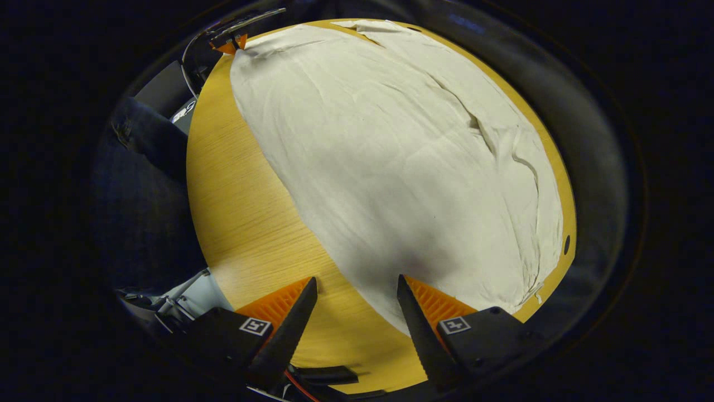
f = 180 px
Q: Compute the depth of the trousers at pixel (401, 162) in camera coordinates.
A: 15.1 centimeters
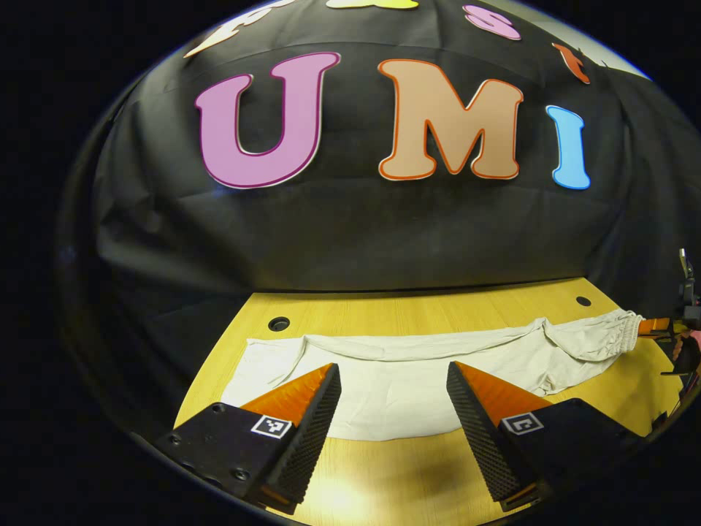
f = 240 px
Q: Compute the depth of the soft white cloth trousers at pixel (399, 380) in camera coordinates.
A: 34.0 centimeters
